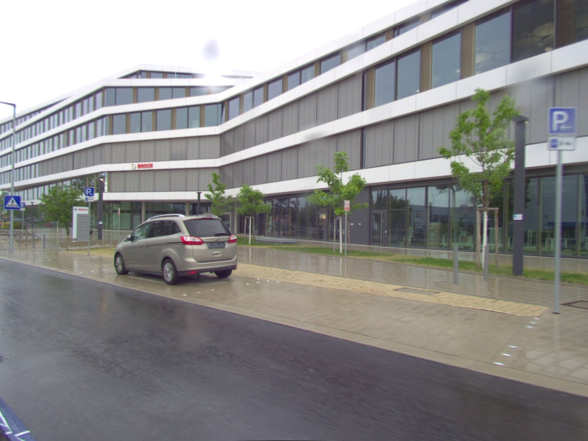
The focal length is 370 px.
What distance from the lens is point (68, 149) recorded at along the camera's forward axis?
63063 mm

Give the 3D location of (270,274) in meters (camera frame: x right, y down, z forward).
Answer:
(-0.68, 1.50, 10.50)

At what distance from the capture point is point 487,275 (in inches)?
429

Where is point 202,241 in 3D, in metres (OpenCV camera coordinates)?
(-2.15, 0.49, 8.58)

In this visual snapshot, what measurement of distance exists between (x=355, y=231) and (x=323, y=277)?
1996cm

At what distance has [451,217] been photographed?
74.0 ft

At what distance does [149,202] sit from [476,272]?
54065mm

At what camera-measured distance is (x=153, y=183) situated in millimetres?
52086

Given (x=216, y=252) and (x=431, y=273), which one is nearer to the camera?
(x=216, y=252)

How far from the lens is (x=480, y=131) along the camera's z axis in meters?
12.0

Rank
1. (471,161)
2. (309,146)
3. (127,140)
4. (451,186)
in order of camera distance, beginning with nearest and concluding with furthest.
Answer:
1. (471,161)
2. (451,186)
3. (309,146)
4. (127,140)

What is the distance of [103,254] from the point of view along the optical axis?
1780 centimetres

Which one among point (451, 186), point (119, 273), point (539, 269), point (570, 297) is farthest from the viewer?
point (451, 186)

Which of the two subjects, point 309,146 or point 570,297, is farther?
point 309,146

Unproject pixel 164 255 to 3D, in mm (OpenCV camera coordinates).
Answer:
(-3146, 821, 8775)

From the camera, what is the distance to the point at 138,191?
52845mm

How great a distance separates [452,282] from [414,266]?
3.25 m

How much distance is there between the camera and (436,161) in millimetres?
22276

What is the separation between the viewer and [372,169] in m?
26.3

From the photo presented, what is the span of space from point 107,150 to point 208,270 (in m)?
54.4

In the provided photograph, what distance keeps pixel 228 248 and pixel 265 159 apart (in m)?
30.9

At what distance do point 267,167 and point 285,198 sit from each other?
3.87 metres

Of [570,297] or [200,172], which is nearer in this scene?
[570,297]
